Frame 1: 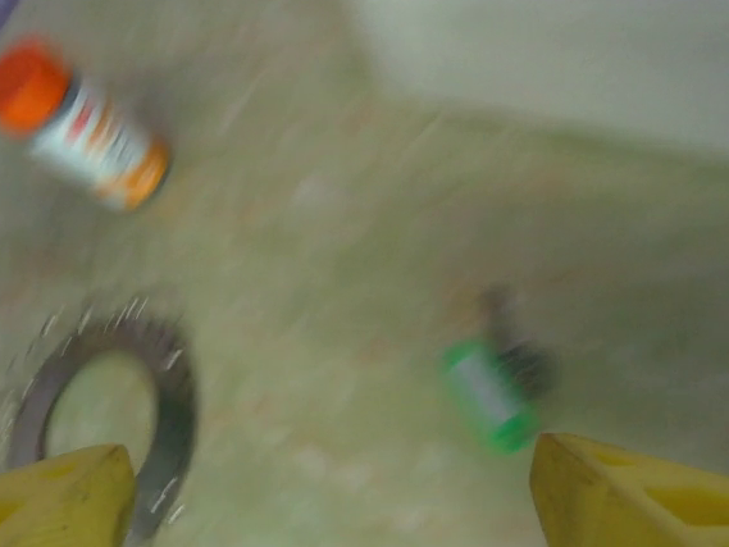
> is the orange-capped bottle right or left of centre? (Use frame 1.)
left
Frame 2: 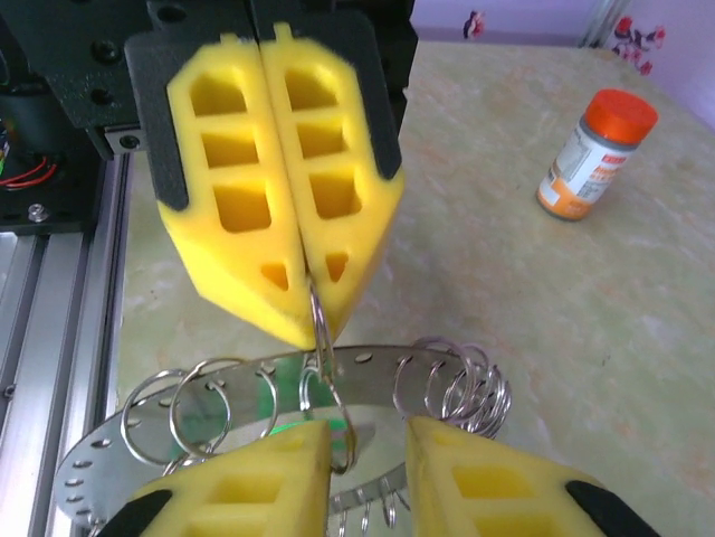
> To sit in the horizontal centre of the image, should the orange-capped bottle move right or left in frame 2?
left
